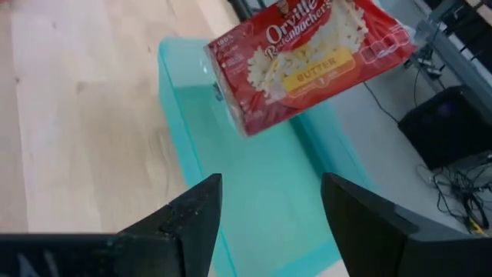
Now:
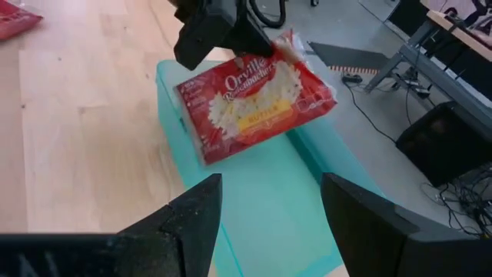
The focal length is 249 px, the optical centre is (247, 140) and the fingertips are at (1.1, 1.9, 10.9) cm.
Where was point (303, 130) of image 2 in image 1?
[308, 120]
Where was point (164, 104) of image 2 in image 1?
[164, 84]
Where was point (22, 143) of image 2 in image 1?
[18, 121]
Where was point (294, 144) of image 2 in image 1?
[297, 133]
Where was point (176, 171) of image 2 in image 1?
[175, 157]
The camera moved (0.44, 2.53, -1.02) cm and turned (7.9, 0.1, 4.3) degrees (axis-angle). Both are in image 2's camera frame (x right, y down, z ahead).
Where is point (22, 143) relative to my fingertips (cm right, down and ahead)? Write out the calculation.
Same point in image 1: (18, 121)
Lens distortion: small
Without the rotation = (18, 121) rotated by (-7.9, -0.1, -4.3) degrees = (17, 173)
Shift in y = 173 - 143 = 30 px
Pixels from centre = 173 - 140 = 33 px
Depth = (focal length * move down - pixels from centre * move ahead) / shift = (249 * 2.53 - 33 * (-1.02)) / 30 = (629.97 - (-33.66)) / 30 = 663.63 / 30 = 22.1 cm
Right of the camera ≈ -20.2 cm
Down from the camera ≈ 0.3 cm
From the fingertips = (right, down, depth) - fingertips = (-20.2, 0.3, 22.1) - (1.1, 1.9, 10.9) = (-21.3, -1.6, 11.2) cm
Between the fingers? no
